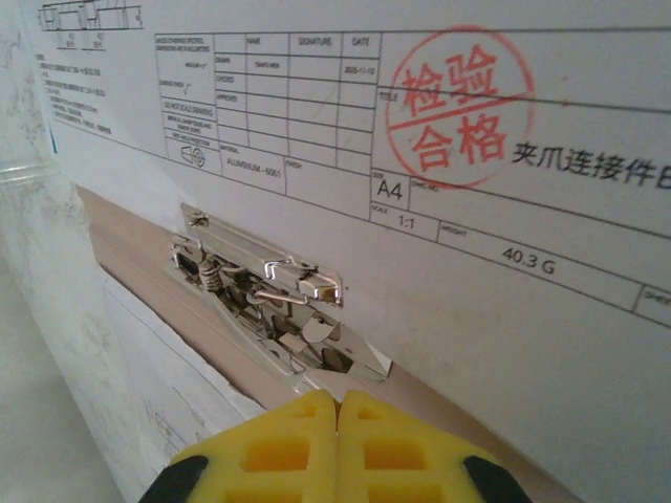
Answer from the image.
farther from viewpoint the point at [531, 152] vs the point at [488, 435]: point at [488, 435]
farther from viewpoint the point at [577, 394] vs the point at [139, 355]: point at [139, 355]
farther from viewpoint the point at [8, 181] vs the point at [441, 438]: point at [8, 181]
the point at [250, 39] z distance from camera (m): 0.093
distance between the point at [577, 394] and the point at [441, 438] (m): 0.024
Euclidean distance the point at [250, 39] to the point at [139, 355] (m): 0.218
